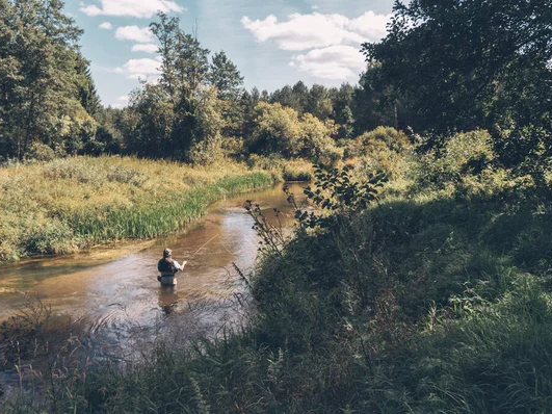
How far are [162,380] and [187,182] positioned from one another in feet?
73.7

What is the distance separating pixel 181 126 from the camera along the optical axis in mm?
32482

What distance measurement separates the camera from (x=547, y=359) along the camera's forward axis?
11.4ft

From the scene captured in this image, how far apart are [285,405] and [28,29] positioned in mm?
30575

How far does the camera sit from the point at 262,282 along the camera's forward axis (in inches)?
323

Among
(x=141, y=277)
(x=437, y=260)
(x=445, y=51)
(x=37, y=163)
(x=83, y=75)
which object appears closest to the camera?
(x=437, y=260)

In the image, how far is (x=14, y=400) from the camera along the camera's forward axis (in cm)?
463

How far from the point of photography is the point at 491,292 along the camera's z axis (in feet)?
16.8

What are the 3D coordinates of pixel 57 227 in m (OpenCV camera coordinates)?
(-7.83, 0.72, 13.50)

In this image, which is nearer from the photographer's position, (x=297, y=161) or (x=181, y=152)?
(x=181, y=152)

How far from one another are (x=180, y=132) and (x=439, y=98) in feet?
89.0

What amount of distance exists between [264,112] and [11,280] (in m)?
37.5

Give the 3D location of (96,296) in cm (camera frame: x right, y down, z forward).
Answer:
(-440, 220, 923)

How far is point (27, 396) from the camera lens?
180 inches

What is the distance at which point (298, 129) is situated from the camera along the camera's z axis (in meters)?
42.7

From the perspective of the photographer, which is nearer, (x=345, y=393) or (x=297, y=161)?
(x=345, y=393)

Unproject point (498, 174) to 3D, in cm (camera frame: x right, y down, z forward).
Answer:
(572, -84, 990)

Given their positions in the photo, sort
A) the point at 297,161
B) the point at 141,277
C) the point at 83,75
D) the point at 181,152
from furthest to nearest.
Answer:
1. the point at 83,75
2. the point at 297,161
3. the point at 181,152
4. the point at 141,277

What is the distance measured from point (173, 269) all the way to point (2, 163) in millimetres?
22802

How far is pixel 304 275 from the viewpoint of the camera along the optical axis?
23.7 ft

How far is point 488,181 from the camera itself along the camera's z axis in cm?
937

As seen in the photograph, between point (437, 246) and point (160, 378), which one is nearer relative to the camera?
point (160, 378)

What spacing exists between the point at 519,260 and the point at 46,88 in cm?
3015
